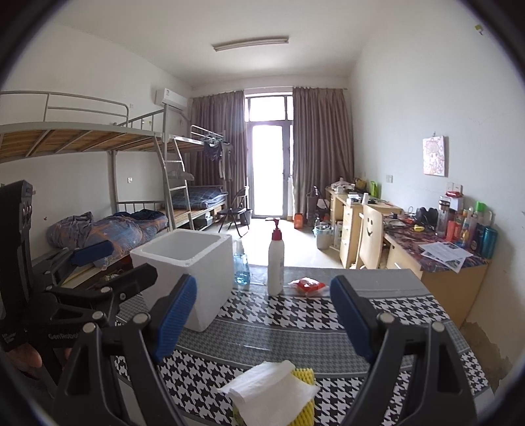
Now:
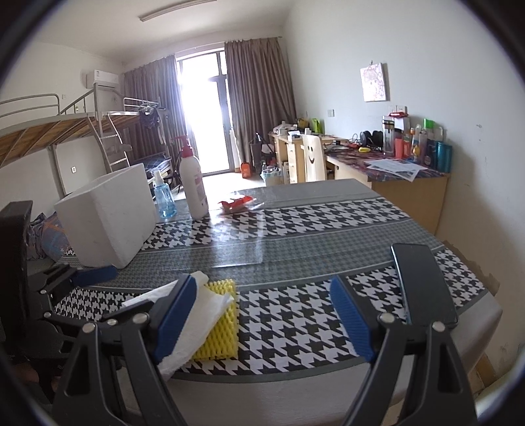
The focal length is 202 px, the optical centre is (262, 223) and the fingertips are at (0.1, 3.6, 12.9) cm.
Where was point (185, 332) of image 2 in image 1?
[279, 409]
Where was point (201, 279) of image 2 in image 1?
[290, 369]
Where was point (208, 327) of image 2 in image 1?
[299, 410]
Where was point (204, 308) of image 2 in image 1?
[292, 392]
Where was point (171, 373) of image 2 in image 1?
out of view
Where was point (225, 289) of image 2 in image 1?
[306, 377]
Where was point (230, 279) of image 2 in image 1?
[310, 368]
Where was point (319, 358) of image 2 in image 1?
out of view
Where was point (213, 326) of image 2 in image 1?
[301, 408]
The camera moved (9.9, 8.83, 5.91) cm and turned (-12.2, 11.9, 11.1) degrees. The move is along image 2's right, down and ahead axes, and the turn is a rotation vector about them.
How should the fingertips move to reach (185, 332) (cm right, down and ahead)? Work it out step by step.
In image 1: (279, 409)
Lens distortion: too large to triangulate
Estimated depth ≈ 16.3 cm
Right of the camera ≈ -7.4 cm
Down from the camera ≈ 10.5 cm
From the fingertips = (right, down, depth) - fingertips = (-7.4, 10.5, 16.3) - (0.1, 3.6, 12.9) = (-7.5, 6.9, 3.4) cm
Between the fingers? no
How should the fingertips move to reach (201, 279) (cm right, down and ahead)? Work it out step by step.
In image 1: (290, 369)
Lens distortion: too large to triangulate
Estimated depth ≈ 23.6 cm
Right of the camera ≈ -7.6 cm
Down from the camera ≈ 7.0 cm
From the fingertips = (right, down, depth) - fingertips = (-7.6, 7.0, 23.6) - (0.1, 3.6, 12.9) = (-7.7, 3.4, 10.7) cm
Between the fingers? no
